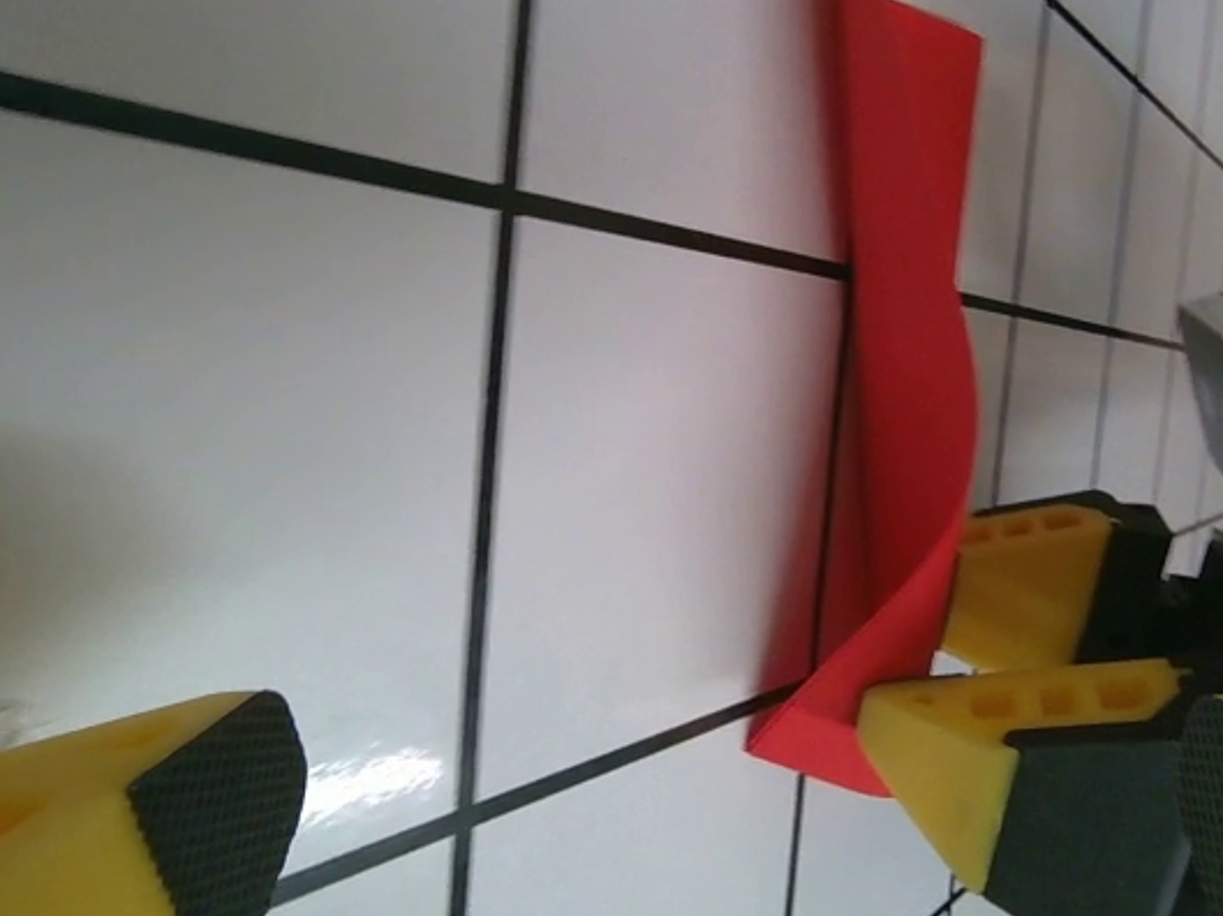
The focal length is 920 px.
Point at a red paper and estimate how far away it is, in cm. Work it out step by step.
Location: (912, 514)
Edges: (840, 785), (930, 13)
Size in the image = √((930 − 840)² + (785 − 13)²) = 777 px
Real size ≈ 19.4 cm
Distance from the camera = focal length × real size / size in the image = 920 × 19.4 / 777 = 23.0 cm
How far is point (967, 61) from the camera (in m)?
0.25
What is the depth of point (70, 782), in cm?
7.2
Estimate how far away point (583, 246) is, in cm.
15.5
